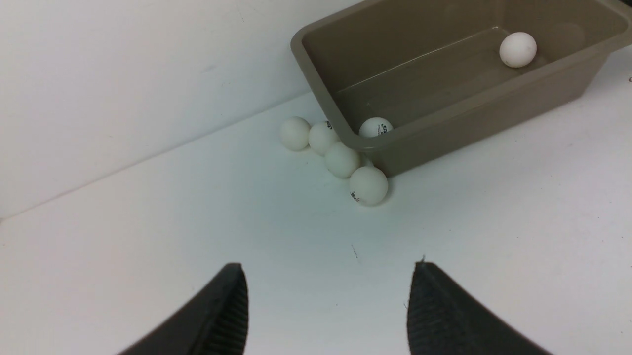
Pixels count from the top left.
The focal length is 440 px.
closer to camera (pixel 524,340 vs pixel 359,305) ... Pixel 524,340
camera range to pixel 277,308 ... 15.9 inches
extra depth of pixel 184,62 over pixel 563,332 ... 6.3 inches
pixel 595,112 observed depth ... 18.6 inches
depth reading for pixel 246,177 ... 20.5 inches
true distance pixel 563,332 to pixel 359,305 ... 6.2 inches
